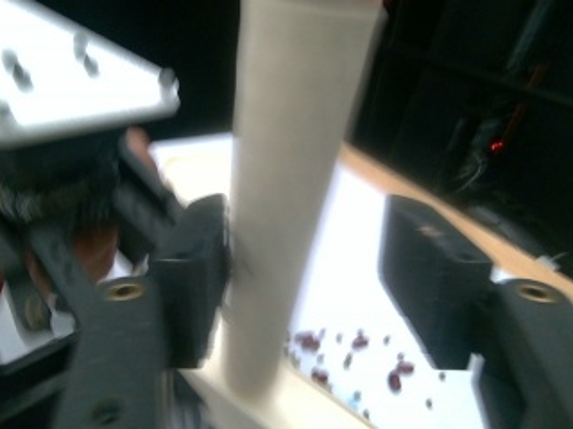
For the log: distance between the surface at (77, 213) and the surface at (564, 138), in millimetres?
My estimate is 1909 mm.
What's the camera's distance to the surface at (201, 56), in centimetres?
The surface at (201, 56) sits about 95.8 cm away.
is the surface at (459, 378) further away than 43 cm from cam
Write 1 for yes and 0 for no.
0
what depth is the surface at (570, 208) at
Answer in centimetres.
159.5 cm, roughly.
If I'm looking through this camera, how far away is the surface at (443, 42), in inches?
Its depth is about 56.4 in.
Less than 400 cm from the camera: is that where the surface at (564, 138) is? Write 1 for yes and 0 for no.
1
